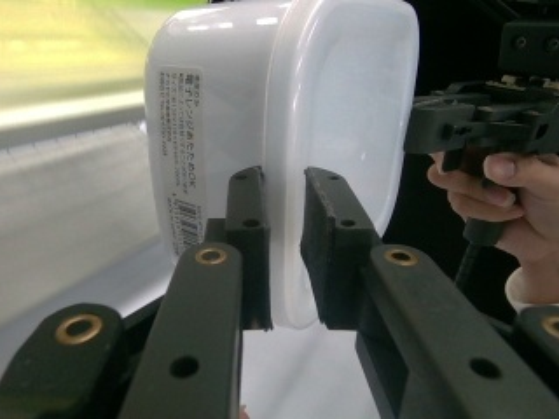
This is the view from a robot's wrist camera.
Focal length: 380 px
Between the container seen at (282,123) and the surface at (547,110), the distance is seventeen centimetres.
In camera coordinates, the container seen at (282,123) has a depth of eleven centimetres.
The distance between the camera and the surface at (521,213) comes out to twenty-six centimetres.
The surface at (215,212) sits sixteen centimetres from the camera.
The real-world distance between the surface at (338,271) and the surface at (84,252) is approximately thirty-two centimetres.
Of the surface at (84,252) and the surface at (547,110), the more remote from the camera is the surface at (84,252).
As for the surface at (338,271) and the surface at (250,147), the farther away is the surface at (250,147).
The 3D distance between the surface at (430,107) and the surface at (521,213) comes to eleven centimetres.
